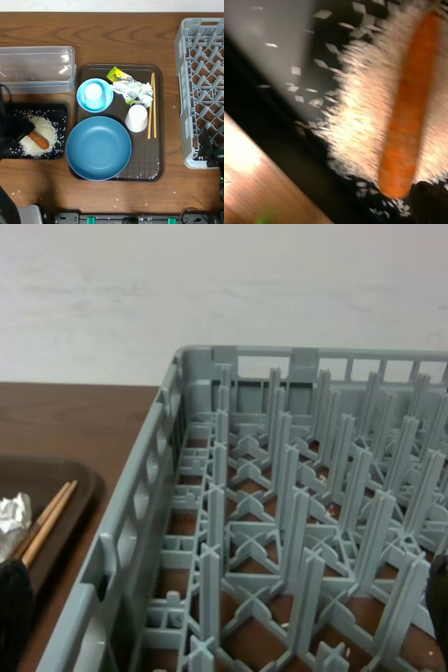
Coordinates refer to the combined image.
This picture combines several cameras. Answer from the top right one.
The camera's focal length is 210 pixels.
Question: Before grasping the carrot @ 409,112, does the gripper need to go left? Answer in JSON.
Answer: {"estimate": false}

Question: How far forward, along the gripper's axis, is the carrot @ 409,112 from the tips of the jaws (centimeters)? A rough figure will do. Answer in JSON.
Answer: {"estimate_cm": 5}

